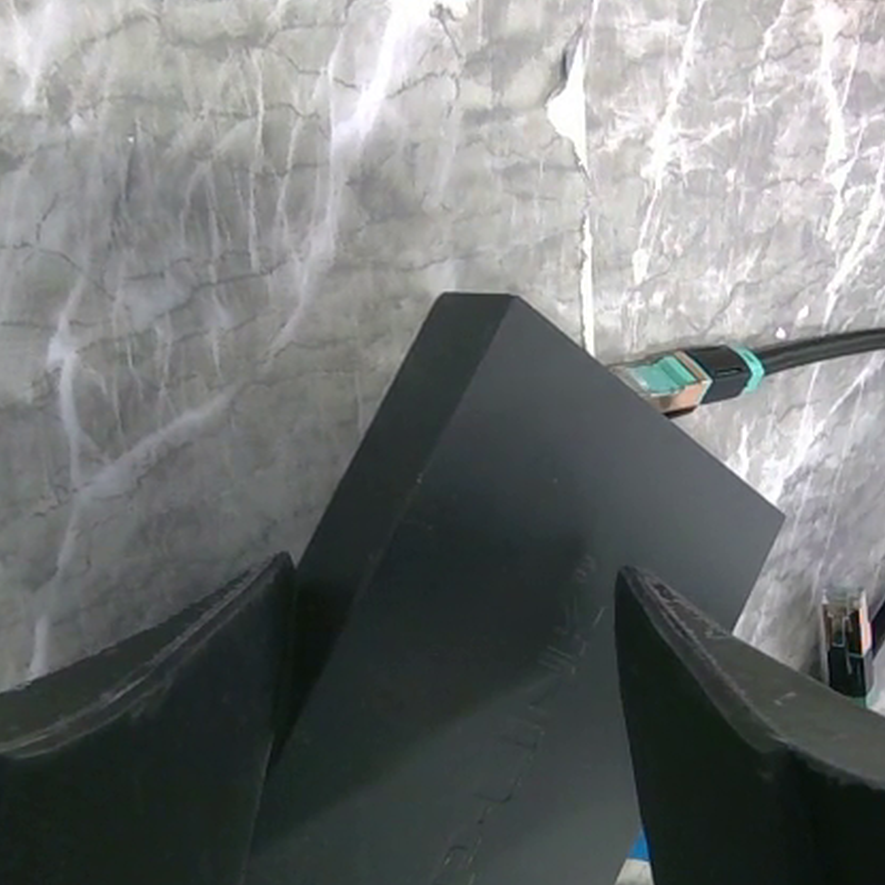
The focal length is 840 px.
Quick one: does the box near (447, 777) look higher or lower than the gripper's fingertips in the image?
Lower
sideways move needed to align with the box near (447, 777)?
Left: 0.1 cm
